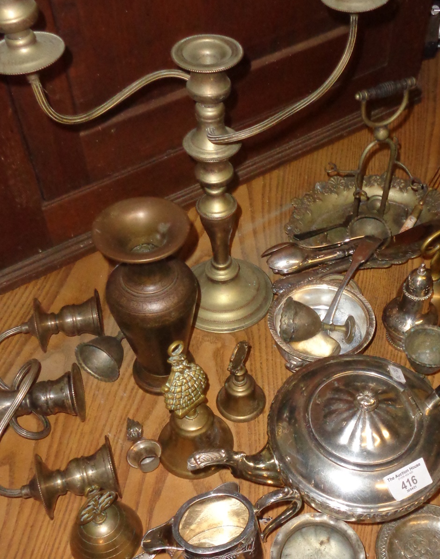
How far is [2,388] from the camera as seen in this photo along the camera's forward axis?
91 cm

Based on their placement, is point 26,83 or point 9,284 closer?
point 26,83

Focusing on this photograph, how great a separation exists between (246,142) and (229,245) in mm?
270

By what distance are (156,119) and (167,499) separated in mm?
553

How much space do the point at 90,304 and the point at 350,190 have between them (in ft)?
1.57

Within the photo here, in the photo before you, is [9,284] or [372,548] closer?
[372,548]

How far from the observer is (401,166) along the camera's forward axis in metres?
1.09

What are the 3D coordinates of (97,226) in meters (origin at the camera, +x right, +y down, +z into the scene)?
(-0.15, -0.06, 0.79)

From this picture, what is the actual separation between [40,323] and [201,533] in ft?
1.22

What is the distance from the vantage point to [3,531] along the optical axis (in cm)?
82

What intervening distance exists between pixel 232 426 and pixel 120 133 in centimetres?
46

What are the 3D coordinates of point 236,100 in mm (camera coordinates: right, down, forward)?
(27, -297, 1090)

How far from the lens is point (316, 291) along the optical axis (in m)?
1.00

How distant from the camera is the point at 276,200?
1170mm

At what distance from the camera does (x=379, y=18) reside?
1.16 metres

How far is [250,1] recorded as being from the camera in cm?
100

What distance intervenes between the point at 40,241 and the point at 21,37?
473mm

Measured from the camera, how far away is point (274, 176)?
3.97 feet

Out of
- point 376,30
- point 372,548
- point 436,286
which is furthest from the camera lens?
point 376,30

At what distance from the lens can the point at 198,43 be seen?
2.50ft

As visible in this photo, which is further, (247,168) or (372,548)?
(247,168)

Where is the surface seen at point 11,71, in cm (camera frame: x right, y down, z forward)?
(-19, -19, 60)

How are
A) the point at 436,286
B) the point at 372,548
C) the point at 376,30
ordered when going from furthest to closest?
1. the point at 376,30
2. the point at 436,286
3. the point at 372,548
